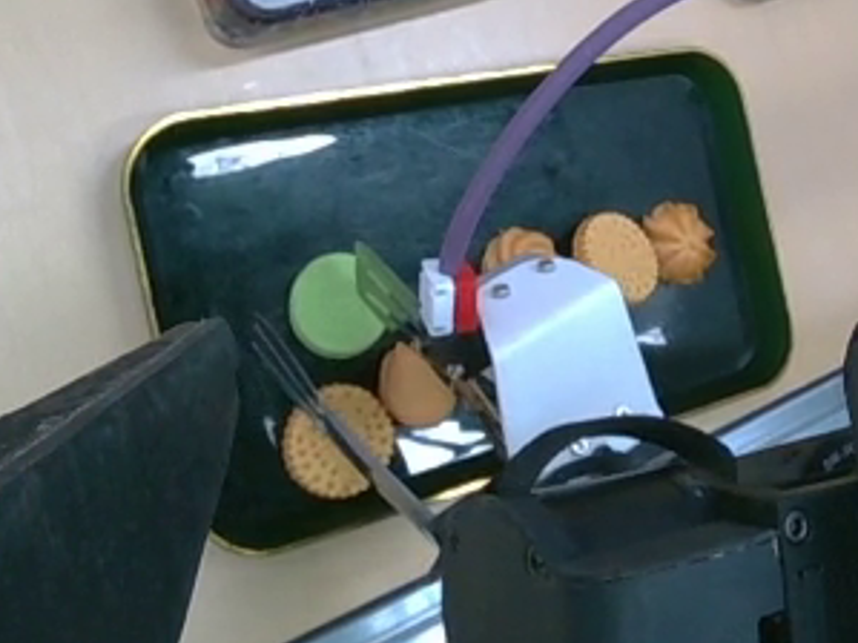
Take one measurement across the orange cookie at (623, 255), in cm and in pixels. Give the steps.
Real size: about 4.8 cm
Opposite edges: (583, 222), (656, 282)
Size in pixels = sqrt((656 - 583)^2 + (282 - 222)^2) = 94 px
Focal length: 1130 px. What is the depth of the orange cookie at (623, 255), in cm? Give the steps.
Distance from the camera = focal length * real size / size in pixels = 1130 * 4.8 / 94 = 57.7 cm
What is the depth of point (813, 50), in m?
0.654
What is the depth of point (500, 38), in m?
0.552
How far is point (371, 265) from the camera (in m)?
0.486
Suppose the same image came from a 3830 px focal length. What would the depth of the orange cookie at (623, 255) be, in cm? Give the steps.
Distance from the camera = focal length * real size / size in pixels = 3830 * 4.8 / 94 = 195.6 cm
